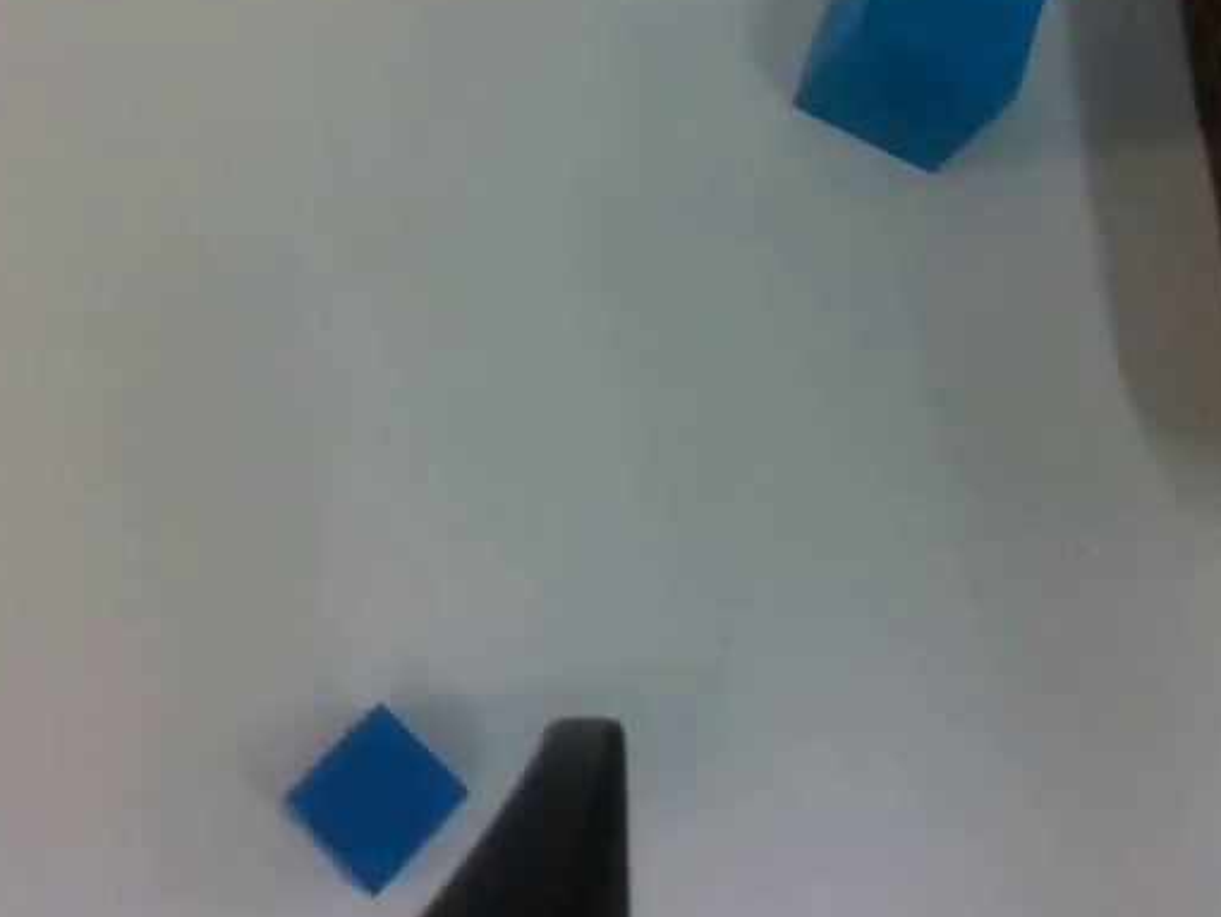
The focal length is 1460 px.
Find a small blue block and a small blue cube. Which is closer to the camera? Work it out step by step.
Small blue block: at (379, 793), depth ≈ 32.8 cm
Small blue cube: at (922, 51), depth ≈ 40.0 cm
Depths: 32.8 < 40.0
Closer to the camera: small blue block
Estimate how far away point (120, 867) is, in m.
0.332
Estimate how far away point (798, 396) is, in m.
0.415
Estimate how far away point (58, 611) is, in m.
0.343
